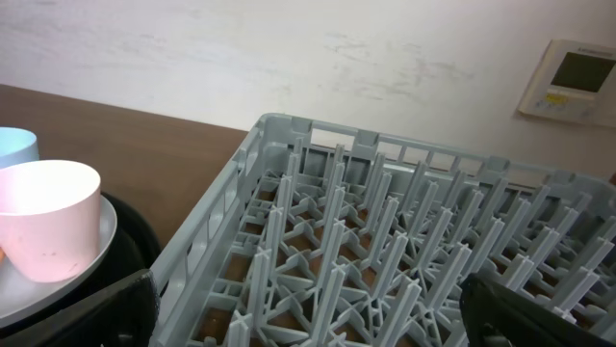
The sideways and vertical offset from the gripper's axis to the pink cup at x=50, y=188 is 22.9 cm left and 5.7 cm down.
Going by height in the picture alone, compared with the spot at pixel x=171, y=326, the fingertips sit higher.
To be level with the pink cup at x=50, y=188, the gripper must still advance 17.3 cm.
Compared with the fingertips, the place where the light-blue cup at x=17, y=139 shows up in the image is higher.
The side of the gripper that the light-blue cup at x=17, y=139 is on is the left.
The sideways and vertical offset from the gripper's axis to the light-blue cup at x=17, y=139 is 27.4 cm left and 2.2 cm down.
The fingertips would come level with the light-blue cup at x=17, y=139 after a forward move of 20.6 cm.
